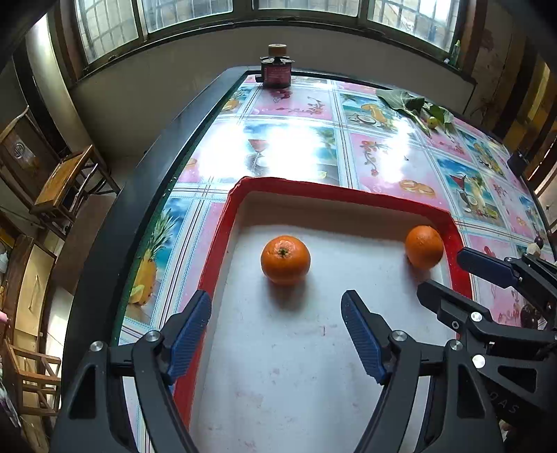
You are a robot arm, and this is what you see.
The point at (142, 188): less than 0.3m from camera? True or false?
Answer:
true
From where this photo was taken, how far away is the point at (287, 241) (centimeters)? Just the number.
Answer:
14.4
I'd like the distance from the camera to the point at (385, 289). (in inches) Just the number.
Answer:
6.0
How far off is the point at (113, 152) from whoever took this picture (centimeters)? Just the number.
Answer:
132.0
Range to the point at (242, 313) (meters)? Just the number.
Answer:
0.146
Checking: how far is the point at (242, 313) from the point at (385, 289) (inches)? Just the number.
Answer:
4.4
